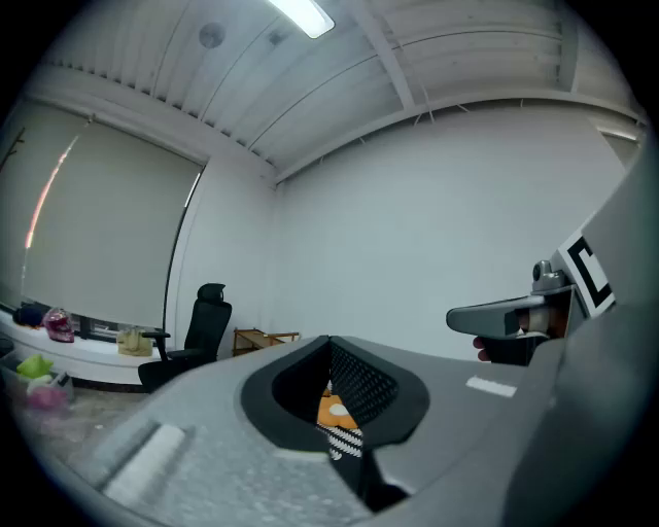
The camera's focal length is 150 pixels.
Prompt: How far is the surface at column 376, row 180 from where the picture was taken?
A) 1.22 m B) 0.61 m C) 0.31 m
Response: A) 1.22 m

Prompt: Estimate the true distance between the surface at column 283, row 124 and the surface at column 322, row 286.
A) 1.12 m B) 1.68 m
Response: B) 1.68 m

Prompt: what's the gap in depth from the surface at column 211, row 335 to the surface at column 283, row 124
A) 0.22 m B) 0.37 m
Response: B) 0.37 m

